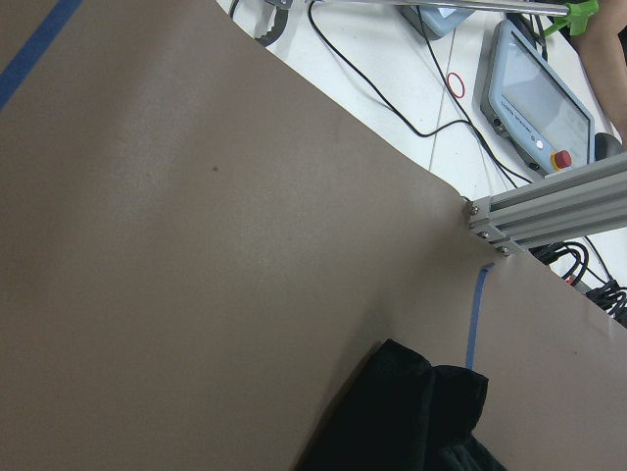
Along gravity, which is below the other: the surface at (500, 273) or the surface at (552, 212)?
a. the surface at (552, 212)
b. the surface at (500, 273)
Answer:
b.
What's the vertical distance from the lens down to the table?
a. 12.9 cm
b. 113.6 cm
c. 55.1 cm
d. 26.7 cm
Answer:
d.
